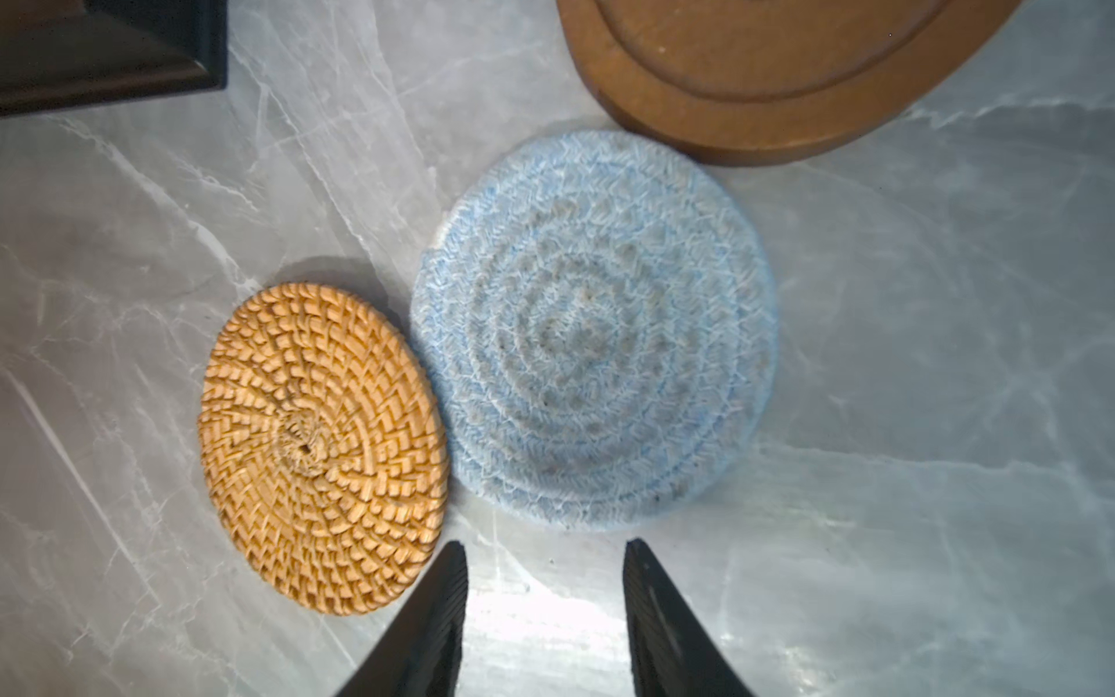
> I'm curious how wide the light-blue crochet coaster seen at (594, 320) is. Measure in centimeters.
10.0 centimeters
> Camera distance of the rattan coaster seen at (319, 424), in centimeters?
13.3 centimeters
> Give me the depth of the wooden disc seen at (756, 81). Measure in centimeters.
9.3 centimeters
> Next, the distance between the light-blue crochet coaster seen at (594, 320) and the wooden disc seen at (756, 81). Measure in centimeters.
6.7 centimeters
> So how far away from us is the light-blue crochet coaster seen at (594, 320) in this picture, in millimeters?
114 millimeters
